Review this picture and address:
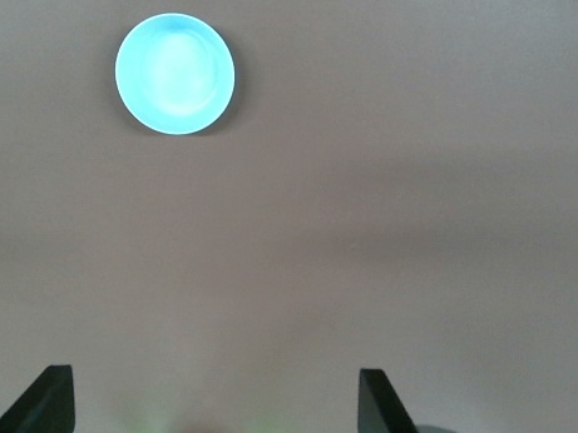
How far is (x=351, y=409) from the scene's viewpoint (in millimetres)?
701

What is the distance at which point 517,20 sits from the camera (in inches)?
21.38

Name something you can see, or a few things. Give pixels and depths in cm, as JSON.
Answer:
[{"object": "blue bowl", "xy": [174, 73], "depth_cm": 51.9}]

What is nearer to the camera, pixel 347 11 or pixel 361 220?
pixel 347 11

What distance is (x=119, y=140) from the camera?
1.758 ft

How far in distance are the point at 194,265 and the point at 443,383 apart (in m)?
0.39

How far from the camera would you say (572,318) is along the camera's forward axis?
0.69 meters

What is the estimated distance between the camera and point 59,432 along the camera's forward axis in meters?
0.14

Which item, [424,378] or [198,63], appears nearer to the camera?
[198,63]

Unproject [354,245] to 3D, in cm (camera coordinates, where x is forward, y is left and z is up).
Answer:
(61.4, -8.0, -3.6)

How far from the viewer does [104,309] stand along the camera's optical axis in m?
0.60

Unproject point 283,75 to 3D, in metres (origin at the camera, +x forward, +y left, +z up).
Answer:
(0.534, 0.006, 0.156)

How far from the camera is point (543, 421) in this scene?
747 millimetres

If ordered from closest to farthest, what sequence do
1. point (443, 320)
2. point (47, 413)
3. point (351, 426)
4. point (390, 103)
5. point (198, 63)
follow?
point (47, 413) → point (198, 63) → point (390, 103) → point (443, 320) → point (351, 426)

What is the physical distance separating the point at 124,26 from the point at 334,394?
54.4 centimetres

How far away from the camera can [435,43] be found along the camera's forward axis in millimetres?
541

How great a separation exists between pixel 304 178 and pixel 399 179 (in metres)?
0.12

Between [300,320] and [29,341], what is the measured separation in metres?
0.35
